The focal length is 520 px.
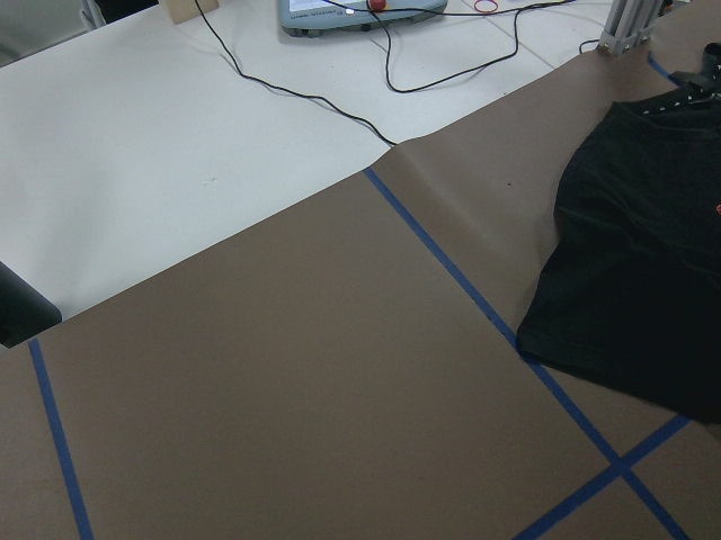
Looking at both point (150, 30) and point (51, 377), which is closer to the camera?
point (51, 377)

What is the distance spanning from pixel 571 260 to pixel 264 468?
1.170 feet

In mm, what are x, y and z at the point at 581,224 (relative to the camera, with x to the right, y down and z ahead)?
(230, -51, 547)

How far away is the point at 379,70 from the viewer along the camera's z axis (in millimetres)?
874

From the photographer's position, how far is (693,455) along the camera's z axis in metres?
0.430

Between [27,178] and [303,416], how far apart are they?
62.9 cm

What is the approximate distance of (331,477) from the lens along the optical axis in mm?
443

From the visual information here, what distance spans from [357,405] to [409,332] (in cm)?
8.7

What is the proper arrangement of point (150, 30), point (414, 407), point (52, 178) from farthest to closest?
point (150, 30) → point (52, 178) → point (414, 407)

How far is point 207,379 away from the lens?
19.59 inches

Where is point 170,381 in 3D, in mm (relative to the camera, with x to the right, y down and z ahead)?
(-181, 104, 499)

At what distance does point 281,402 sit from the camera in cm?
48.0

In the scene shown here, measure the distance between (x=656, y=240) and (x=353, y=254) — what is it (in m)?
0.312

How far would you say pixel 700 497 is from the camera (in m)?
0.412

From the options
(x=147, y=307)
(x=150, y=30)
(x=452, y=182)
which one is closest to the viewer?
(x=147, y=307)

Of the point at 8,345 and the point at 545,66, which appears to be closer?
the point at 8,345

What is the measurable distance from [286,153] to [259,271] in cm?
29.2

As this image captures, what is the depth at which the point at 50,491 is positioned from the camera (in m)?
0.454

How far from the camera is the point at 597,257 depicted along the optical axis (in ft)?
1.740

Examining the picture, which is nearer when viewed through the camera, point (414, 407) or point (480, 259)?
point (414, 407)

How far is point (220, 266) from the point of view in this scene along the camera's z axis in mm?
563

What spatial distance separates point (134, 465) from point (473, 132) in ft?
1.677

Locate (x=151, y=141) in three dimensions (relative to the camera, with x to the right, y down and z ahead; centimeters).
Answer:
(-32.9, -20.8, 82.3)
